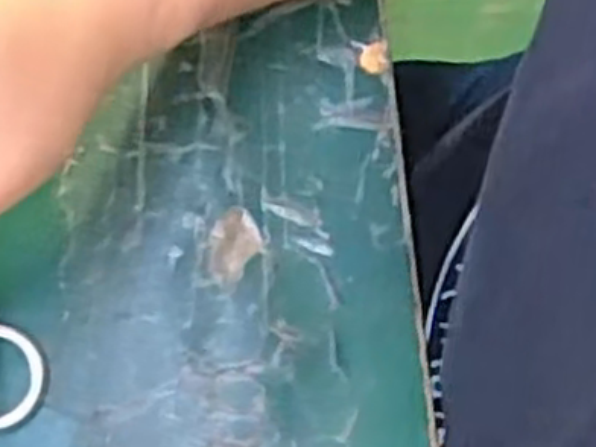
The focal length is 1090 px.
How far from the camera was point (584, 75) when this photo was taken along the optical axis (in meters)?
0.220

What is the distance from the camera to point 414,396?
29.0 cm

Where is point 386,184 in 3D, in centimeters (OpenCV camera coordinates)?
(2.5, -1.1, 30.3)

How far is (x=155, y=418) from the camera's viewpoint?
28.6cm

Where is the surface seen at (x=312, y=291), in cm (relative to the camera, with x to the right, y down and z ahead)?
(0.4, 1.8, 29.6)

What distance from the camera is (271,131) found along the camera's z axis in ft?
0.997

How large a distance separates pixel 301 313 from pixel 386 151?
0.052 m

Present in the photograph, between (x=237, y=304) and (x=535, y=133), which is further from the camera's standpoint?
(x=237, y=304)

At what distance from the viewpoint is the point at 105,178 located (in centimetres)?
29.9

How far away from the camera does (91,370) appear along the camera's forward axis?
289mm

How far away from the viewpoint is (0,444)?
282 millimetres

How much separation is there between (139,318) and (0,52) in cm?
10.6

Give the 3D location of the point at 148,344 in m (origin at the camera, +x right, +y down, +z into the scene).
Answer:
(-0.040, 0.032, 0.291)

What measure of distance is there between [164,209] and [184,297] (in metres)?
0.025

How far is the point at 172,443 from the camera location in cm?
28.4

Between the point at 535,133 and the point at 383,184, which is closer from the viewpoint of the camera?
the point at 535,133

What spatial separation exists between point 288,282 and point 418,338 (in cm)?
3.8

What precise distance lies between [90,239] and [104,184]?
0.051 ft

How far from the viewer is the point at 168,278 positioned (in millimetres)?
294

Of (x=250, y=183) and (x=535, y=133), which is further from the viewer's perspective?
(x=250, y=183)
